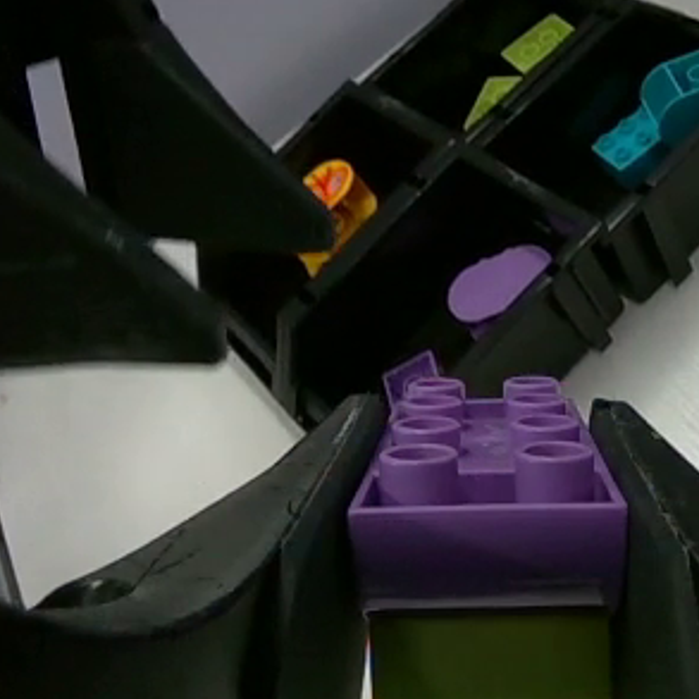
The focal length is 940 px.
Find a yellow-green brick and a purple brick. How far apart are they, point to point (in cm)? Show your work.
Yellow-green brick: pixel (490, 681), depth ≈ 11.2 cm
Purple brick: pixel (490, 487), depth ≈ 11.3 cm
Gap in the image plane ≈ 2.3 cm
Depth gap = 11.3 − 11.2 = 0.1 cm
Distance = √(gap in the image plane² + depth gap²) = √(2.3² + 0.1²) = 2.3 cm
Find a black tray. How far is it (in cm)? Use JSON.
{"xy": [685, 208], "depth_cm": 49.7}
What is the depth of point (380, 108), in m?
0.58
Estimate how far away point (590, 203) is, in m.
0.58
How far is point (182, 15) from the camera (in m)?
0.70
